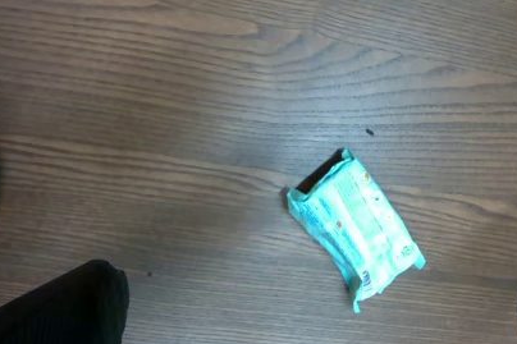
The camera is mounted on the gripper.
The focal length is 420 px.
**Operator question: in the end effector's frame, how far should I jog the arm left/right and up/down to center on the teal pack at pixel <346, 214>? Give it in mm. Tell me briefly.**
Go 20mm to the right and 131mm down.

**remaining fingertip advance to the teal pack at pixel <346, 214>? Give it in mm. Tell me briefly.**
It's 206mm.

